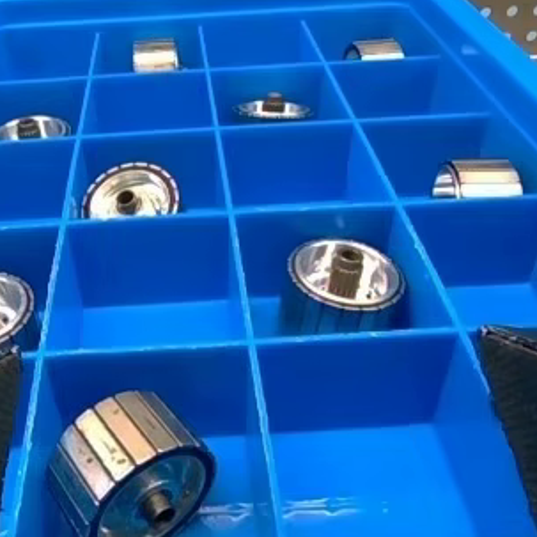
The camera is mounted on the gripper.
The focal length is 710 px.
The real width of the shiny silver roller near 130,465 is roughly 0.03 m.
